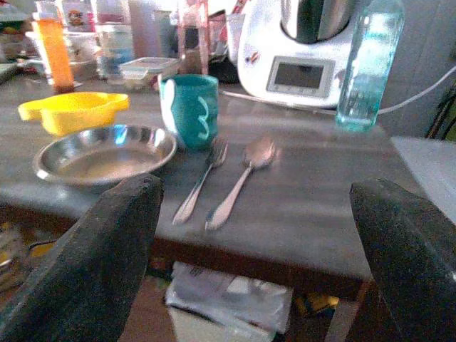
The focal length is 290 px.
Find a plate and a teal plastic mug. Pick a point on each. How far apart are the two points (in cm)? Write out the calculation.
Plate: at (98, 156), depth ≈ 37.8 cm
Teal plastic mug: at (189, 96), depth ≈ 36.3 cm
Difference in the image plane ≈ 14.3 cm
Depth difference = 37.8 - 36.3 = 1.5 cm
Straight-line distance = √(difference in the image plane² + depth difference²) = √(14.3² + 1.5²) = 14.4 cm
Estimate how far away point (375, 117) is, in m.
0.49
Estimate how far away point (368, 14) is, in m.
0.43
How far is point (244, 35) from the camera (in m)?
0.64
